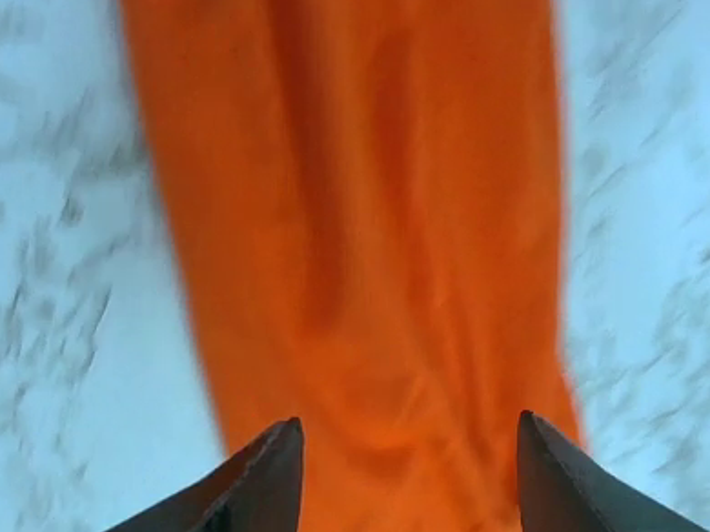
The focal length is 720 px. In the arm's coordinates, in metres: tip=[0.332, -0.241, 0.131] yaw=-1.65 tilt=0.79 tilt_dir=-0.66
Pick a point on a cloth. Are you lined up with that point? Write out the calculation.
Cloth: at (344, 75)
Going straight down, the gripper lands at: (246, 330)
Gap right in the picture ≈ 0.032 m
Gap up in the picture ≈ 0.083 m
Picture right, in the arm's axes = (cos(yaw), sin(yaw)) = (cos(-1.65), sin(-1.65)) = (-0.079, -0.997)
Picture up, in the arm's axes = (-sin(yaw), cos(yaw)) = (0.997, -0.079)
Move = gap right · picture right + gap up · picture up = 0.032 · (-0.079, -0.997) + 0.083 · (0.997, -0.079) = (0.080, -0.038) m
New position = tip + move = (0.332, -0.241) + (0.080, -0.038) = (0.412, -0.279) m
Distance to move = √(0.080² + (-0.038)²) = 0.089 m
Lined up (within 0.02 m)? 0.089 ≥ 0.02, so no
